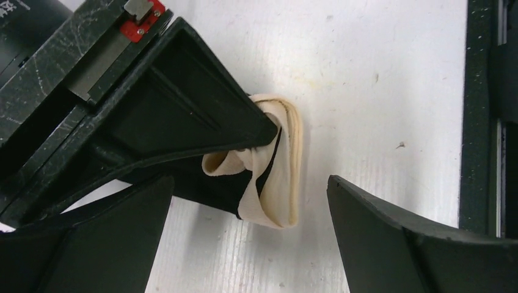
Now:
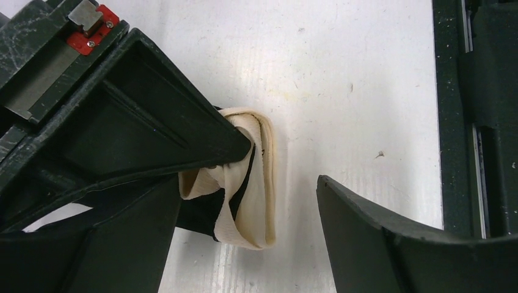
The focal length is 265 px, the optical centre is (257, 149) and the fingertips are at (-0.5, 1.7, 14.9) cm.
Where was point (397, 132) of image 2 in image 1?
[420, 123]
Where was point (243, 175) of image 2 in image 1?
[268, 158]
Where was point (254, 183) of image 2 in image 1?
[279, 167]
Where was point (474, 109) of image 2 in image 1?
[501, 104]
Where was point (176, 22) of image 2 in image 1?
[205, 6]
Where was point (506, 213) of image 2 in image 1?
out of view
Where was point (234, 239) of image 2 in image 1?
[257, 218]
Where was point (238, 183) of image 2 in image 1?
[264, 166]
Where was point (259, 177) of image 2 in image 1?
[285, 161]
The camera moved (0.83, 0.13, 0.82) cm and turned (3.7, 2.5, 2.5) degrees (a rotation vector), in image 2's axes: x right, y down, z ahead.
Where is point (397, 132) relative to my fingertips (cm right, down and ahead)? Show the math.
Same point in image 1: (420, 123)
Lens distortion: small
Corrected for the turn = (420, 123) rotated by (-3.7, -2.5, -2.5) degrees = (403, 134)
Disparity in x = 403 - 397 = 6 px, too small to triangulate
Depth by eye ≈ 17.5 cm
Right of the camera ≈ 9.4 cm
Down from the camera ≈ -1.2 cm
Offset = (right, down, depth) - fingertips = (9.4, -1.2, 17.5) - (-0.5, 1.7, 14.9) = (9.9, -2.9, 2.6) cm
Between the fingers? no
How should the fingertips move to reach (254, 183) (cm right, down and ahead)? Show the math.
Same point in image 1: (279, 167)
Lens distortion: small
Corrected for the turn = (279, 167) rotated by (-3.7, -2.5, -2.5) degrees = (269, 183)
Disparity in x = 269 - 254 = 15 px
Pixels from centre = 269 - 257 = 12 px
Depth = (focal length × move right - pixels from centre × move ahead) / disparity = (265 × 0.83 - 12 × 0.82) / 15 = (219.95 - 9.84) / 15 = 210.11 / 15 = 14.0 cm
Right of the camera = (x - centre x) × depth / focal length = (254 - 257) × 14.0 / 265 = -0.2 cm
Down from the camera = (y - centre y) × depth / focal length = (183 - 149) × 14.0 / 265 = 1.8 cm
Offset = (right, down, depth) - fingertips = (-0.2, 1.8, 14.0) - (-0.5, 1.7, 14.9) = (0.3, 0.1, -0.9) cm
Between the fingers? yes
